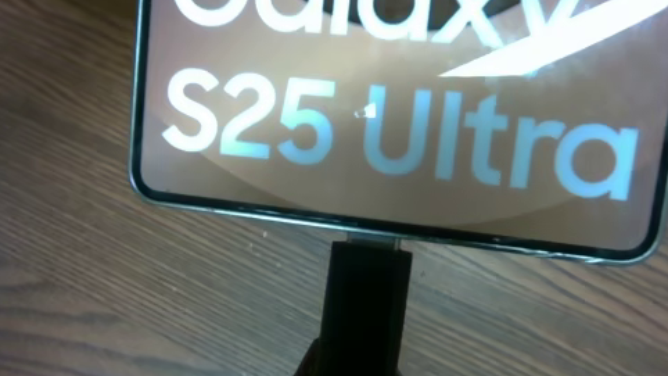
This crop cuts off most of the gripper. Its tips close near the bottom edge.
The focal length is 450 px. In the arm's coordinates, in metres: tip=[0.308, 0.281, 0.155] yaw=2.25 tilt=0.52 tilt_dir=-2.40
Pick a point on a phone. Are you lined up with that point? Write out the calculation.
Phone: at (413, 93)
Spot straight below the gripper: (370, 284)
Offset right in the image ≈ 0.009 m
Offset up in the image ≈ 0.046 m
Image right, in the arm's axes = (cos(yaw), sin(yaw)) = (cos(2.25), sin(2.25)) = (-0.628, 0.778)
Image up, in the arm's axes = (-sin(yaw), cos(yaw)) = (-0.778, -0.628)
Move = offset right · image right + offset up · image up = 0.009 · (-0.628, 0.778) + 0.046 · (-0.778, -0.628) = (-0.041, -0.022) m
New position = tip + move = (0.308, 0.281) + (-0.041, -0.022) = (0.267, 0.259) m
Length of the move = √((-0.041)² + (-0.022)²) = 0.047 m
Lined up (within 0.02 m)? 0.047 ≥ 0.02, so no
